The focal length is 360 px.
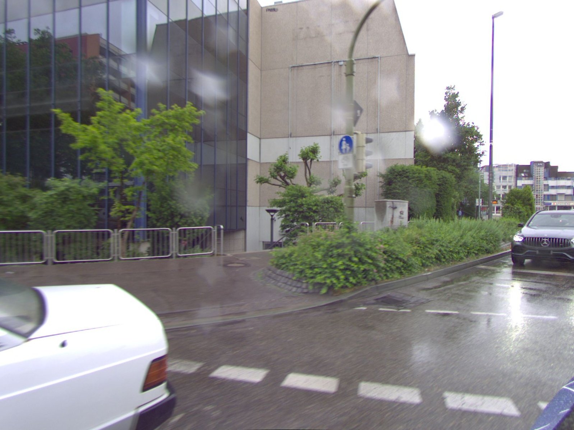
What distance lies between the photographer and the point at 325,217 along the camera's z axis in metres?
14.2

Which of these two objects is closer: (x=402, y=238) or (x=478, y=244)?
(x=402, y=238)

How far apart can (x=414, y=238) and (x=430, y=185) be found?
40.6 ft

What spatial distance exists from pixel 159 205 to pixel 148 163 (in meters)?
1.80

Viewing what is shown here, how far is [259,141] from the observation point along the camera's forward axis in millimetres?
25069

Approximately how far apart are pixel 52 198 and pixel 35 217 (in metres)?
0.61

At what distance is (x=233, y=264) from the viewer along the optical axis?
907 cm

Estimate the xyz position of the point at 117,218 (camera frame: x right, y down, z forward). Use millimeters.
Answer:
(-5377, 112, 11366)

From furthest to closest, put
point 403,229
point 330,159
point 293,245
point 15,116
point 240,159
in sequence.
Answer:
1. point 240,159
2. point 330,159
3. point 15,116
4. point 403,229
5. point 293,245

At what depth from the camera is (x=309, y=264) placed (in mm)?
6925

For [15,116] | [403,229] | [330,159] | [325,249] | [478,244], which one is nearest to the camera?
[325,249]

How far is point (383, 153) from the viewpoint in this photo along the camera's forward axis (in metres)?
22.7

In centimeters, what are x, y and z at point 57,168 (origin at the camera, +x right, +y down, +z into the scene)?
(-960, -186, 1496)

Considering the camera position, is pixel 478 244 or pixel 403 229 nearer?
pixel 403 229

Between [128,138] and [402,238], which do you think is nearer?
[402,238]

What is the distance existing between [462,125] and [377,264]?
27.9m

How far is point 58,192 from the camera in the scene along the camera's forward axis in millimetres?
9252

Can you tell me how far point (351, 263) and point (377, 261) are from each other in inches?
25.8

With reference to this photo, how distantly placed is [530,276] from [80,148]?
11.3 meters

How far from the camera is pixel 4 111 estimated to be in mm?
15652

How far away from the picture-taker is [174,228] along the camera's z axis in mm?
10138

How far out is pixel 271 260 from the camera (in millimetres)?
7892

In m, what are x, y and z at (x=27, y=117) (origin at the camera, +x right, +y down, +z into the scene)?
(-11.07, -3.99, 15.21)
